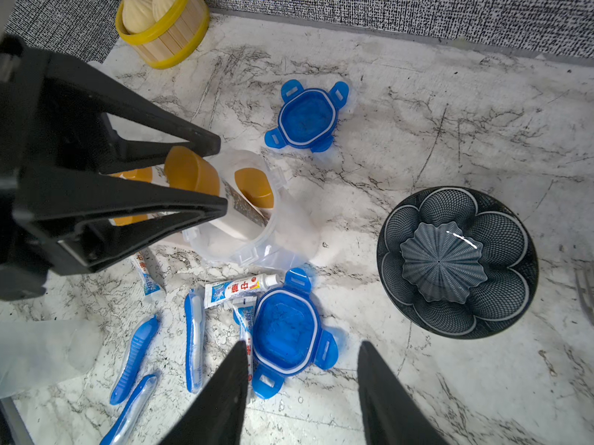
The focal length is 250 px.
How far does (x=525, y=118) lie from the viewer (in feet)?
0.857

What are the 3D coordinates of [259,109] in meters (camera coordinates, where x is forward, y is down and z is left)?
(0.388, -0.166, 0.059)

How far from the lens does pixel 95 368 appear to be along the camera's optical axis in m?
0.366

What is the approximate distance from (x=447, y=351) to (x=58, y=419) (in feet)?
1.687

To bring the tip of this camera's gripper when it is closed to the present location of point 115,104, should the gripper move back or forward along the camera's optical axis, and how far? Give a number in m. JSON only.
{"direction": "forward", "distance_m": 0.031}

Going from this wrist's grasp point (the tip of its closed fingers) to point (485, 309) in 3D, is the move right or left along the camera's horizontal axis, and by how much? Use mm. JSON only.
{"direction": "right", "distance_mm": 152}

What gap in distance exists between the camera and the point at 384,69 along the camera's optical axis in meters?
0.331

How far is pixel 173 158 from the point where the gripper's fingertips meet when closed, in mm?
117

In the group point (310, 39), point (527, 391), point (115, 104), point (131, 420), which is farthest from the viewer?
point (310, 39)

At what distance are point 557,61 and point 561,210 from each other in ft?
0.522

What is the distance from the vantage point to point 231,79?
0.424 metres

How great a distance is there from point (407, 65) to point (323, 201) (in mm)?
203

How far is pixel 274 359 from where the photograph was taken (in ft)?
0.928

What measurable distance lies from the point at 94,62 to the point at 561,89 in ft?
2.847

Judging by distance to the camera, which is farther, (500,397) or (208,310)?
(208,310)

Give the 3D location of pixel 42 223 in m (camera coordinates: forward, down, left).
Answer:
(0.100, 0.000, 0.100)

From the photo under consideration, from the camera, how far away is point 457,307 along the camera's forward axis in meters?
0.218

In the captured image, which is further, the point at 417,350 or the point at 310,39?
the point at 310,39

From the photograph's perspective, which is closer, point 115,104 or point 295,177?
point 115,104

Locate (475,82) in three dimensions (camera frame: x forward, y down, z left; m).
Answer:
(0.287, -0.156, -0.213)

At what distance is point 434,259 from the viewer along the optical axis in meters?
0.245

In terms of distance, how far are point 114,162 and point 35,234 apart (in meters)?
0.054

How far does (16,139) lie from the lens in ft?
0.329

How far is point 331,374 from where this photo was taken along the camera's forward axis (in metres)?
0.264

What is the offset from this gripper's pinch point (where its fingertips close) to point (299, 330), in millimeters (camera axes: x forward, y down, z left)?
(188, 65, 0)

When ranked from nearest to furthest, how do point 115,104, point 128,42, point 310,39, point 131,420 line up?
point 115,104 < point 131,420 < point 310,39 < point 128,42

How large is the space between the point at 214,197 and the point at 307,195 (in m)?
0.195
